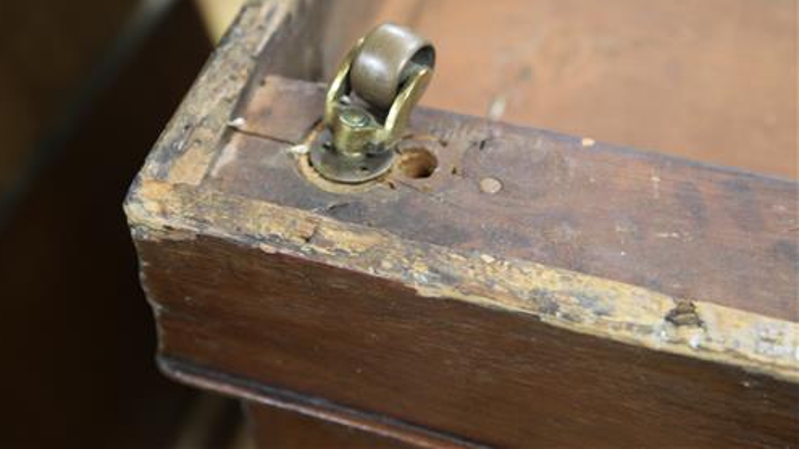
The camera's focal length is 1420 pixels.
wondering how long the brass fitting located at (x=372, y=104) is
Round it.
0.05 m
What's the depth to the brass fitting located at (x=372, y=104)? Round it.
0.40 m
